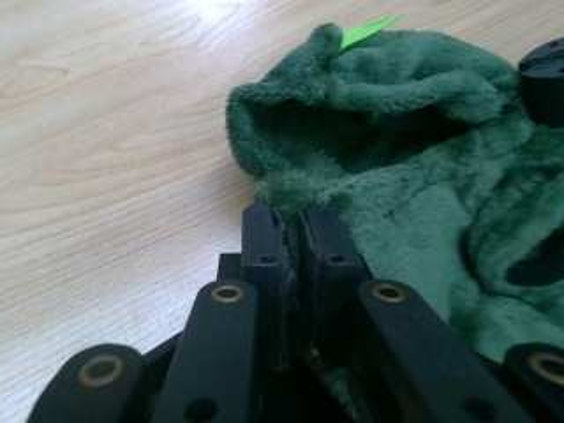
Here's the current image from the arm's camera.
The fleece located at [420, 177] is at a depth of 13 centimeters.
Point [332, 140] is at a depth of 14 centimeters.
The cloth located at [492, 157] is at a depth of 14 centimeters.
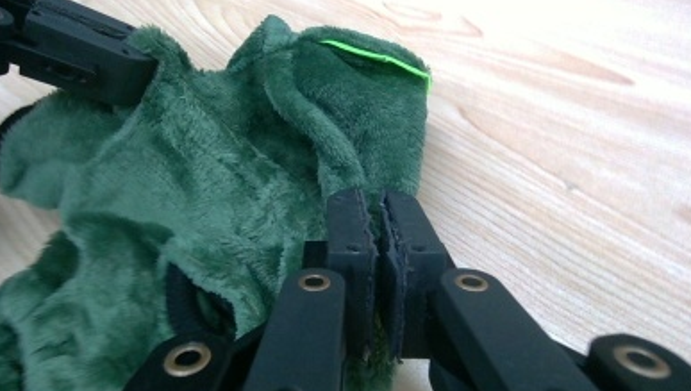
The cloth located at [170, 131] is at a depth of 14 centimeters.
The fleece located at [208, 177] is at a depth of 13 centimeters.
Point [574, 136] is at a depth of 16 centimeters.
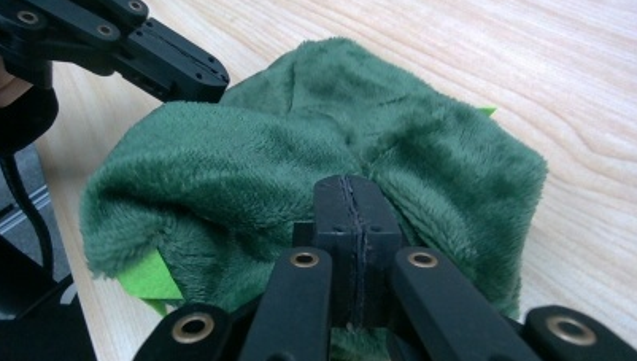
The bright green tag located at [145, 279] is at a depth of 9 centimeters.
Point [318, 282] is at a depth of 6 centimeters.
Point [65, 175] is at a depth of 25 centimeters.
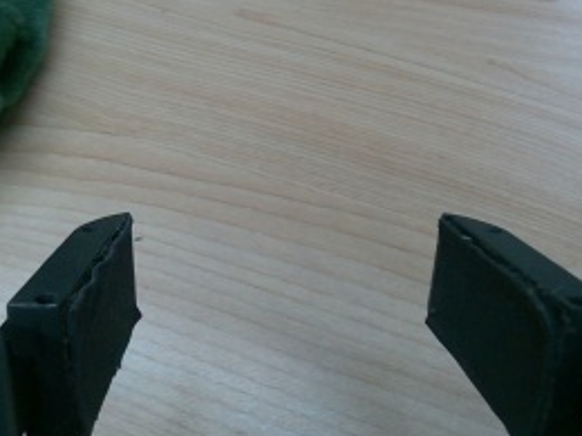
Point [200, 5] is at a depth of 24 centimeters.
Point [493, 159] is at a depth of 18 centimeters.
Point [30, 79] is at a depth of 19 centimeters.
